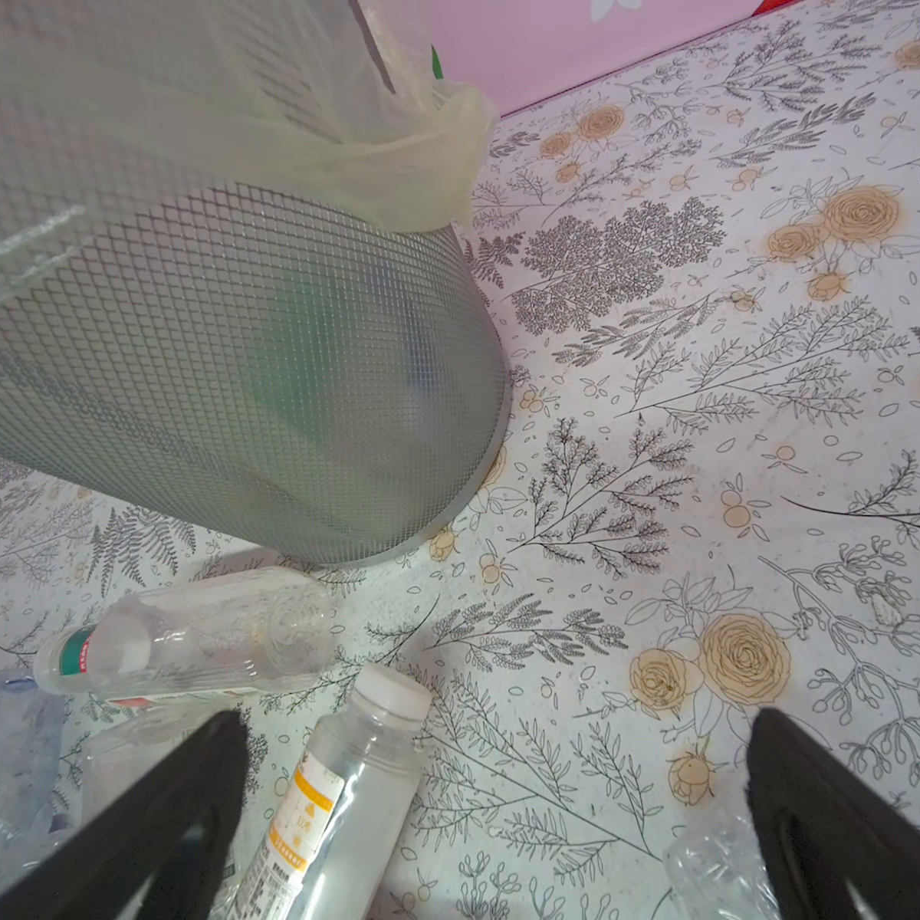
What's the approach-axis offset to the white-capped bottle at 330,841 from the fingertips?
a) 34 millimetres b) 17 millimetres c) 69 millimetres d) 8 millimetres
c
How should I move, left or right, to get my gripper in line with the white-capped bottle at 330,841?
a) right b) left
b
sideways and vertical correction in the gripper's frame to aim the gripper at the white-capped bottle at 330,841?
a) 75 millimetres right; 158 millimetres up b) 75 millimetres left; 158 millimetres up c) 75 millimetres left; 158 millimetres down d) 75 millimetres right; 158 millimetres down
c
